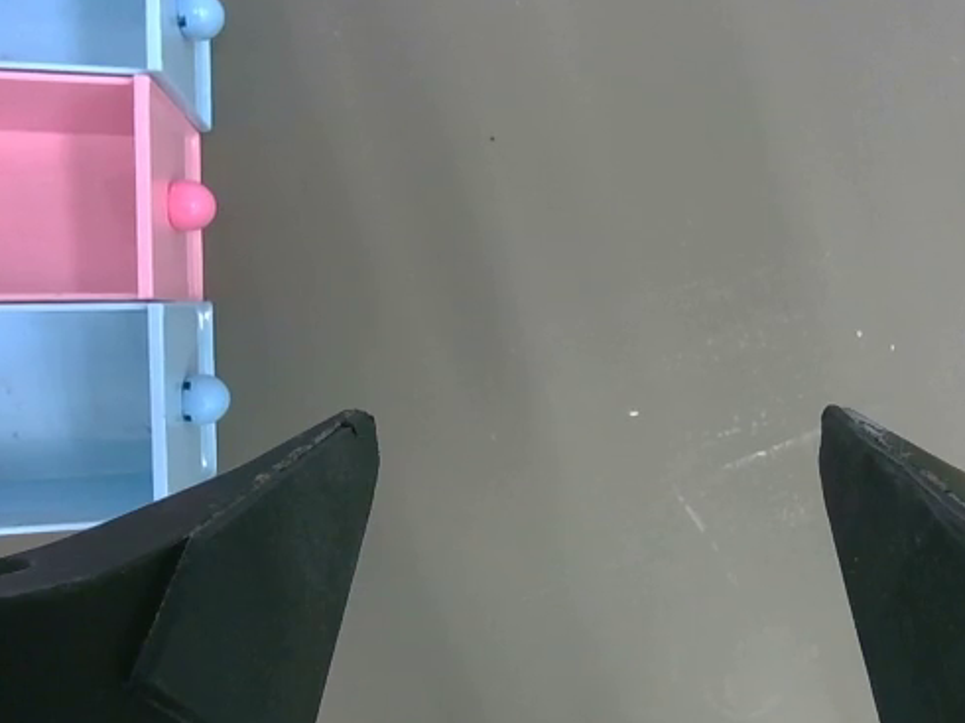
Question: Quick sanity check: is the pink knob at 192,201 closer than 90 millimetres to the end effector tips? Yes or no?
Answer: No

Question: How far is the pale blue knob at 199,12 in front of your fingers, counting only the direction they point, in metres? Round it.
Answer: It's 0.19 metres.

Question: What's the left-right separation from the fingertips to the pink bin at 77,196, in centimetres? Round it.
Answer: 21 centimetres to the left, roughly.

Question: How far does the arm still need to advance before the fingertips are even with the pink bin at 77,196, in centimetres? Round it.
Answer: The pink bin at 77,196: 16 centimetres.

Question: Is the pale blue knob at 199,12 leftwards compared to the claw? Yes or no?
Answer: Yes

